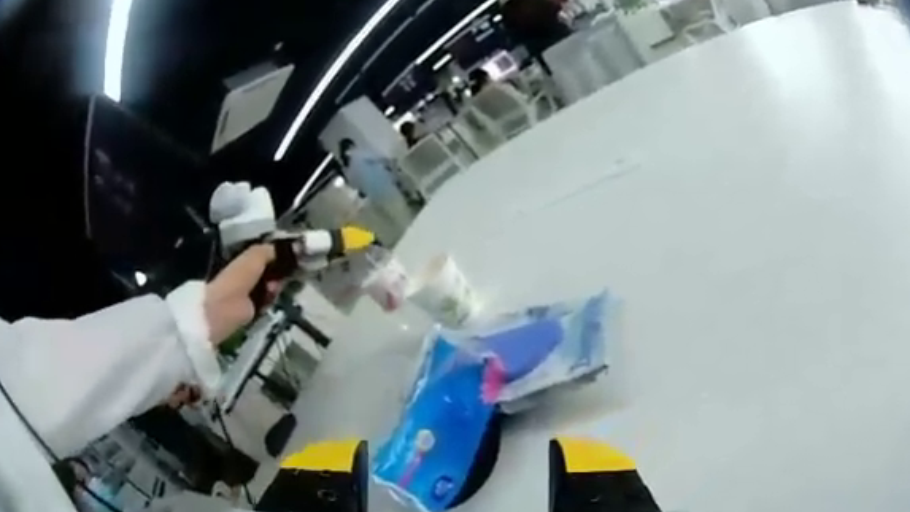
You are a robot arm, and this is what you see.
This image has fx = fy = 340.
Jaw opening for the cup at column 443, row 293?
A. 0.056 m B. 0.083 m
B
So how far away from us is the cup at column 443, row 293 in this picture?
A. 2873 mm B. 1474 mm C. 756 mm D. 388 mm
D
